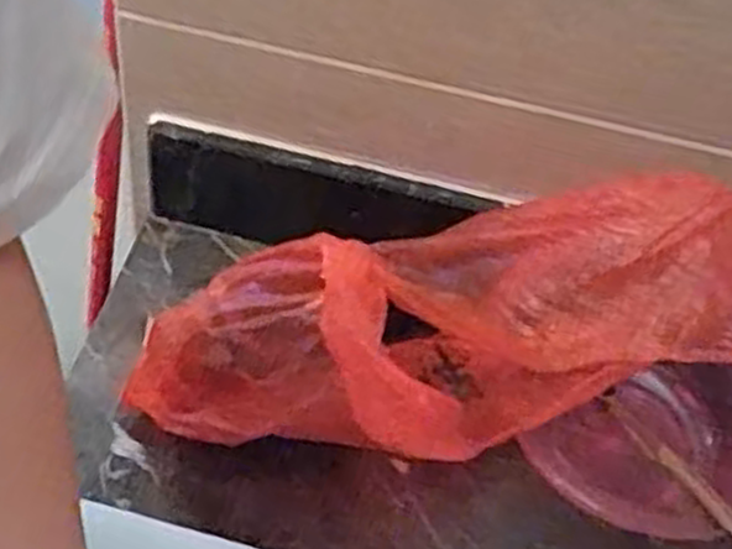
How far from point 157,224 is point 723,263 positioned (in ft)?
1.406

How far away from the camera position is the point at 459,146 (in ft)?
2.251

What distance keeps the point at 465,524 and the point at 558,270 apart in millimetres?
189

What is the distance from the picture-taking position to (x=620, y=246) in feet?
1.946

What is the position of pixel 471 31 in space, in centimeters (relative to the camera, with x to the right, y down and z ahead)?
(6.6, -15.3, 62.2)

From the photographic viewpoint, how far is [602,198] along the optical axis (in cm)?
60.2

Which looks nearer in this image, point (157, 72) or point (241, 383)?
point (241, 383)

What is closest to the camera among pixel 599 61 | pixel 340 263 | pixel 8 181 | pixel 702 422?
pixel 8 181

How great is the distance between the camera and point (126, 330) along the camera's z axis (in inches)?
28.62

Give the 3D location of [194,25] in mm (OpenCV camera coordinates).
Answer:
(-117, -169, 651)

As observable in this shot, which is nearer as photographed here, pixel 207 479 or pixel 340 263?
pixel 340 263

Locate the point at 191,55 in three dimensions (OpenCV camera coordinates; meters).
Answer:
(-0.122, -0.153, 0.668)

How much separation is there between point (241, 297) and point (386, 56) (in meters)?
0.188

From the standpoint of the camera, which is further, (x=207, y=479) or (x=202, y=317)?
(x=207, y=479)

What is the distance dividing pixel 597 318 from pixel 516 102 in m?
0.156

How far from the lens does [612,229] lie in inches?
23.46

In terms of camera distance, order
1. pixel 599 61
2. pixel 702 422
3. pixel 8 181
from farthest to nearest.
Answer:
pixel 702 422 → pixel 599 61 → pixel 8 181

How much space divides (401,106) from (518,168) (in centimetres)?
9.4

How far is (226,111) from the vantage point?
2.291ft

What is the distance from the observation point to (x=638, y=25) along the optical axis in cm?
60.2

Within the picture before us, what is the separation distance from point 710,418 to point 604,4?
11.91 inches

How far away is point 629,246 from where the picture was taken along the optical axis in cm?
59.1

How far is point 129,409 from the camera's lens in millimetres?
673
